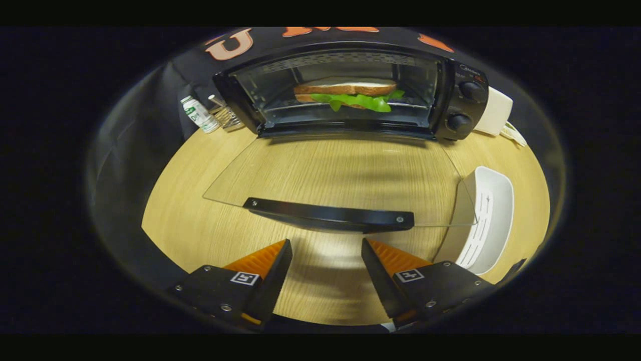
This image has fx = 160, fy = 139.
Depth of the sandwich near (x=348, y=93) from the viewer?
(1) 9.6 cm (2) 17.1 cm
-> 2
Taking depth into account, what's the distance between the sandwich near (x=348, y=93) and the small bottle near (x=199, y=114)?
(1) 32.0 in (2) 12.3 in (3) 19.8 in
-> 3
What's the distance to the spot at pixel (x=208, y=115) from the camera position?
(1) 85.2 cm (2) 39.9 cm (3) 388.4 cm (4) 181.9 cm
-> 2
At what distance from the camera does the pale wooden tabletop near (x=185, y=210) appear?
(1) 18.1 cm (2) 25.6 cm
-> 2
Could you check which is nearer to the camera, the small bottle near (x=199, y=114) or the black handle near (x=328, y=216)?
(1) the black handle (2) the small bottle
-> 1
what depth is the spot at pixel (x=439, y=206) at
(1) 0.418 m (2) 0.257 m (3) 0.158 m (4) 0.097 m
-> 3
